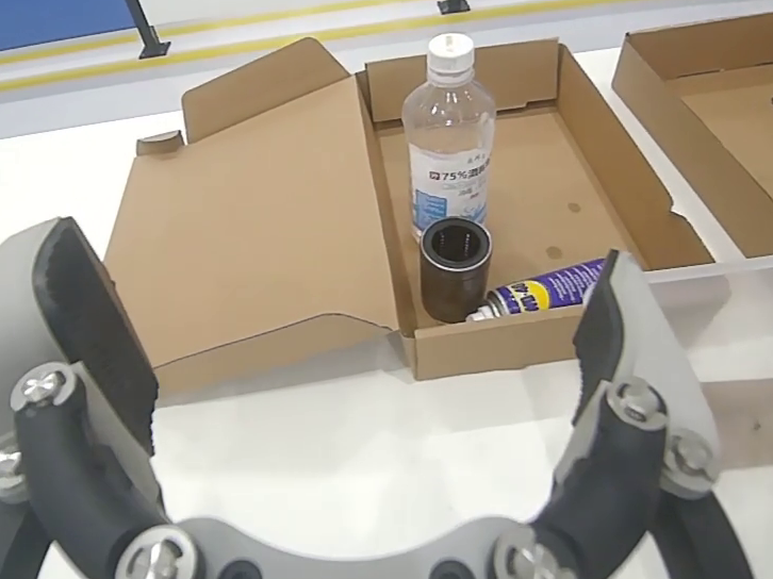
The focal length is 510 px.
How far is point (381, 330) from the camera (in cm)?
32.4
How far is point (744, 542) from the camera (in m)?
0.281
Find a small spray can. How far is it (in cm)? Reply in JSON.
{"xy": [537, 295], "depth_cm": 35.5}
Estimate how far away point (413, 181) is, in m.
0.393
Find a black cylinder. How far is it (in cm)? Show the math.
Pixel: (455, 270)
Edge pixels: (419, 271), (488, 270)
Span in the image = sqrt((488 - 419)**2 + (271 - 270)**2) = 69 px
Physical span ~ 4.8 cm
Distance from the camera = focal length * physical span / span in the image = 510 * 4.8 / 69 = 35.5 cm
